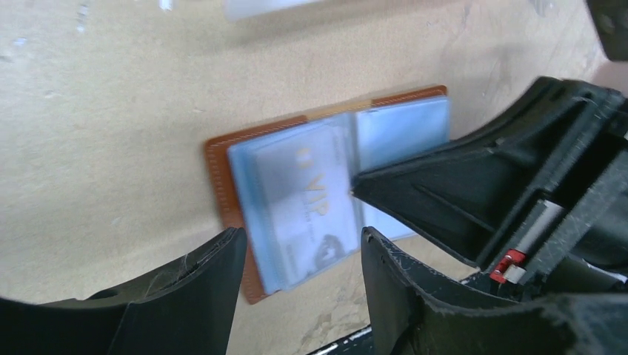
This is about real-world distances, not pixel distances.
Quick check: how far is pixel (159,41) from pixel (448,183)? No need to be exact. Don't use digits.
Fifteen centimetres.

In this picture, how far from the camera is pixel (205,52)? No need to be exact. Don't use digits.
Fourteen centimetres.

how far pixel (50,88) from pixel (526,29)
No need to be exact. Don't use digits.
Thirty-one centimetres.

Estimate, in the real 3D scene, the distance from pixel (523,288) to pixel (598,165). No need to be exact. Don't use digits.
Seven centimetres.

